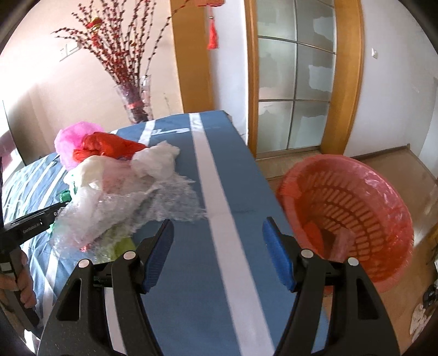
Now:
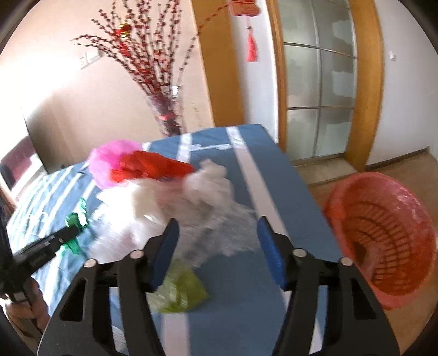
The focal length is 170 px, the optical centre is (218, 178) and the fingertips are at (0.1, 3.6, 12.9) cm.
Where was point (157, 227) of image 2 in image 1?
[96, 193]
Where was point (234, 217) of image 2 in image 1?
[171, 186]
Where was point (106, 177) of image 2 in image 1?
[71, 158]
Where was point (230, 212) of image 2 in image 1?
[168, 182]
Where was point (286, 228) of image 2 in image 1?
[228, 201]
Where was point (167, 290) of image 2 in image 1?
[107, 255]
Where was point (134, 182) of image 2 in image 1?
[88, 156]
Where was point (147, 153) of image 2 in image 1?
[106, 134]
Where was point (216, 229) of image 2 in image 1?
[153, 197]
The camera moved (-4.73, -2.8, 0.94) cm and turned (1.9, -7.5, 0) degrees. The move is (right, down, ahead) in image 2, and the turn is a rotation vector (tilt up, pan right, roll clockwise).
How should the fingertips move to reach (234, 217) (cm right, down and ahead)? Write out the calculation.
Match in image 1: (171, 186)
Lens distortion: small
Without the rotation = (171, 186) rotated by (-1.9, 7.5, 0) degrees = (194, 191)
Disparity in x = 194 − 234 = -40 px
Pixels from centre = 194 − 218 = -24 px
Depth = (focal length × move right − pixels from centre × move ahead) ÷ disparity = (170 × (-4.73) − (-24) × 0.94) ÷ (-40) = (-804.1 − (-22.56)) ÷ (-40) = -781.54 ÷ (-40) = 19.5 cm
Right of the camera = (x − centre x) × depth ÷ focal length = (234 − 218) × 19.5 ÷ 170 = 1.8 cm
Down from the camera = (y − centre y) × depth ÷ focal length = (217 − 178) × 19.5 ÷ 170 = 4.5 cm
From the fingertips = (right, down, depth) − fingertips = (1.8, 4.5, 19.5) − (0.1, 3.6, 12.9) = (1.7, 0.9, 6.6) cm
Would the fingertips close on that exact spot? no
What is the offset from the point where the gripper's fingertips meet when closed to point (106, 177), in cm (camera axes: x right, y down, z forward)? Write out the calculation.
Match in image 1: (71, 158)
Lens distortion: too large to triangulate
Depth by eye ≈ 23.6 cm
Right of the camera ≈ -18.5 cm
Down from the camera ≈ -0.1 cm
From the fingertips = (right, down, depth) − fingertips = (-18.5, -0.1, 23.6) − (0.1, 3.6, 12.9) = (-18.6, -3.7, 10.7) cm
Would the fingertips close on that exact spot? no
